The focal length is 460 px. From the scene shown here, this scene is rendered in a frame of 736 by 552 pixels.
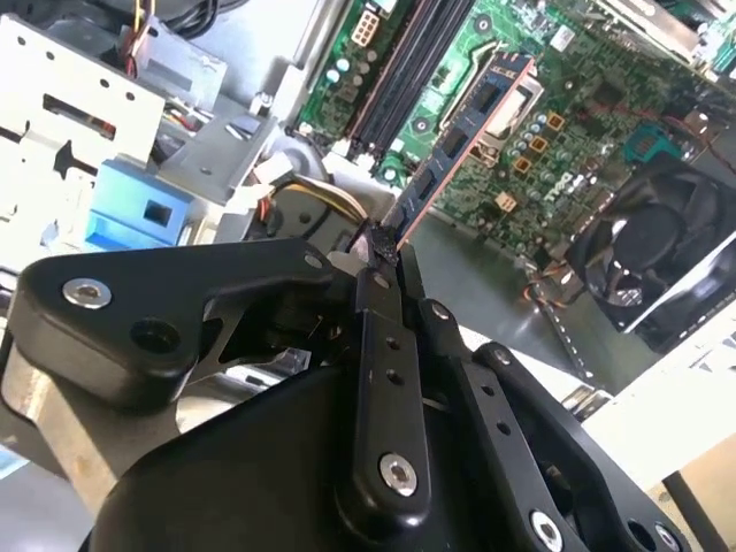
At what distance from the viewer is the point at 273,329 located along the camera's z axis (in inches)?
4.18

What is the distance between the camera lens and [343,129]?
336 millimetres

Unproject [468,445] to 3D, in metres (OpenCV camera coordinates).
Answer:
(0.018, 0.030, 0.079)

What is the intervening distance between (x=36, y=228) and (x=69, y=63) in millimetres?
83

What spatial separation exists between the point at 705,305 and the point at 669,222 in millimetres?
53

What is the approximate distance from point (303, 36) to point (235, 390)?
242 millimetres

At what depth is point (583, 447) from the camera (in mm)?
92

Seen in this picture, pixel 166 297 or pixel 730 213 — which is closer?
pixel 166 297

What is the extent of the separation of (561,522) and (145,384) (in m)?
0.06

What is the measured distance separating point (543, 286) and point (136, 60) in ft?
1.05

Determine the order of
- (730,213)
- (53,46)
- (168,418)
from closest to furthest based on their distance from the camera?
(168,418) → (53,46) → (730,213)

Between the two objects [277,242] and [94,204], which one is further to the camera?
[94,204]

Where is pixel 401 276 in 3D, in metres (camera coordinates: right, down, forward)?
(0.011, 0.000, 0.137)

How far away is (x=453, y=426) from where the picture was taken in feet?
0.28

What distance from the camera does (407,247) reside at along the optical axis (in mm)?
155

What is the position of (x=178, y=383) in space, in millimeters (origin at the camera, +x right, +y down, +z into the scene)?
(-28, 16, 68)

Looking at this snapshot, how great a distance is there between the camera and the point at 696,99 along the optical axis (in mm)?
308

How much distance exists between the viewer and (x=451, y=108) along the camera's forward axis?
0.32 meters

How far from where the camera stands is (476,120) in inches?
5.72

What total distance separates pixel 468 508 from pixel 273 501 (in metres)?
0.03

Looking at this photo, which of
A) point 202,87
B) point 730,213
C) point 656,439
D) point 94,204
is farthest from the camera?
point 656,439

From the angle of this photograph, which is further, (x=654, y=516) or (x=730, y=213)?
(x=730, y=213)

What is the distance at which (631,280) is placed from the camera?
27.2 centimetres
